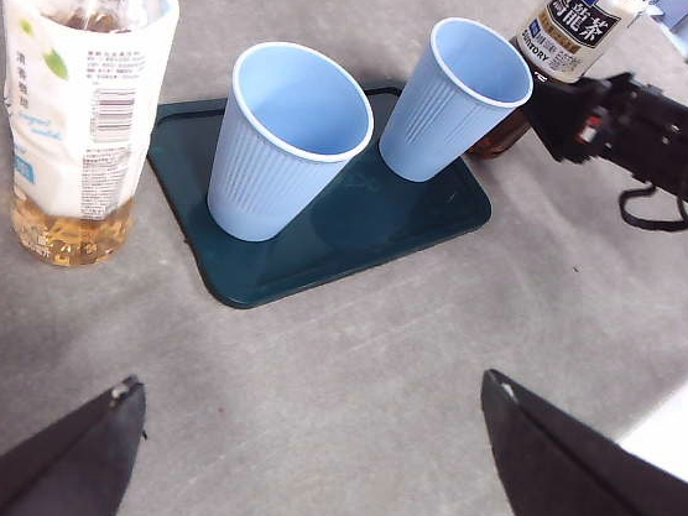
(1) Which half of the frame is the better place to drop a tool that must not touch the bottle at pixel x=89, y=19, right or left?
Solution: right
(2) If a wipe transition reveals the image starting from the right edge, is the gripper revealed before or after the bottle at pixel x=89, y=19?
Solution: before
